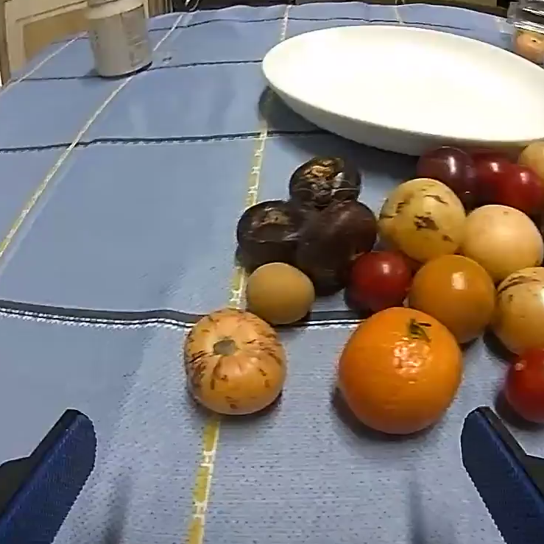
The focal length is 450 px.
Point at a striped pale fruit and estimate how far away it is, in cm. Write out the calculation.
Location: (233, 361)
Edge pixels: (232, 307), (239, 415)
Span in pixels = sqrt((239 - 232)^2 + (415 - 307)^2) = 108 px
Real span: about 4.0 cm
Depth = focal length * real span / span in pixels = 450 * 4.0 / 108 = 16.7 cm
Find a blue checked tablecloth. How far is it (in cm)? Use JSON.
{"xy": [101, 240], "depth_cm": 25.1}
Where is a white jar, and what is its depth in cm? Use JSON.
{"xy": [120, 32], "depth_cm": 39.6}
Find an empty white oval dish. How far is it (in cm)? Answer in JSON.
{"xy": [417, 87], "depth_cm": 36.5}
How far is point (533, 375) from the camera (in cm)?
15.0
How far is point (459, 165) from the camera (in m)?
0.23
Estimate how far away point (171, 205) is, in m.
0.27
